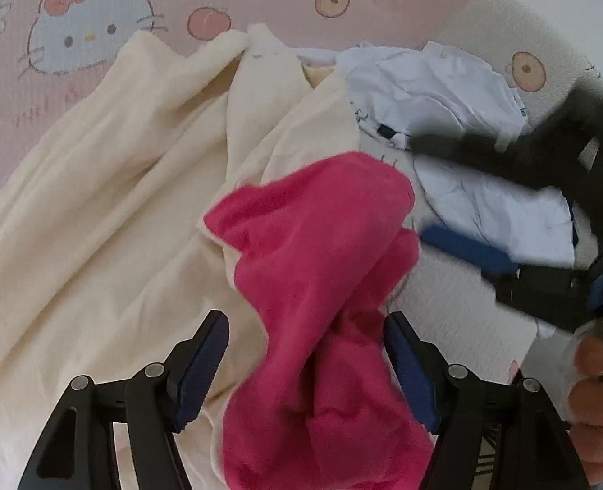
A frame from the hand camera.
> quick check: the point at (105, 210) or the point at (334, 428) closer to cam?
the point at (334, 428)
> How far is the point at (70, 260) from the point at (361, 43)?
about 463 millimeters
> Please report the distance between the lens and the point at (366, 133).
about 265 millimeters
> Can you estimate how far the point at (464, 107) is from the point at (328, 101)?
about 150 millimeters
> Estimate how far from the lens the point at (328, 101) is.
about 218 millimeters
